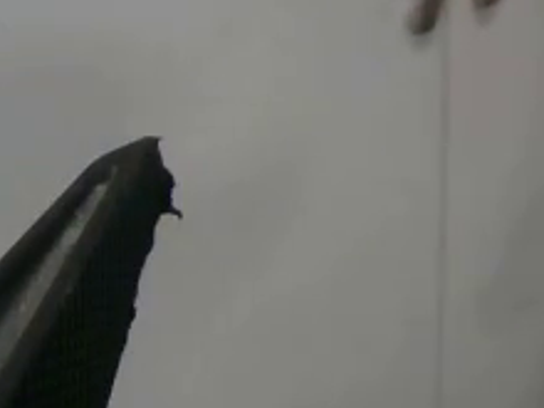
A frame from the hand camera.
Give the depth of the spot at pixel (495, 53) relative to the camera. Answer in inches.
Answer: 10.2 in.
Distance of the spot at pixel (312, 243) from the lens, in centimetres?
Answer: 25.5 cm.
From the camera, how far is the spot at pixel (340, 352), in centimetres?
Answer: 29.0 cm.
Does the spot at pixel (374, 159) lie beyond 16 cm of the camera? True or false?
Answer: True.
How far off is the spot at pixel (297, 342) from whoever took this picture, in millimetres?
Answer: 275 mm.
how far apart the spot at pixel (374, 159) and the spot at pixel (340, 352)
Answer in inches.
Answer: 3.1 in.
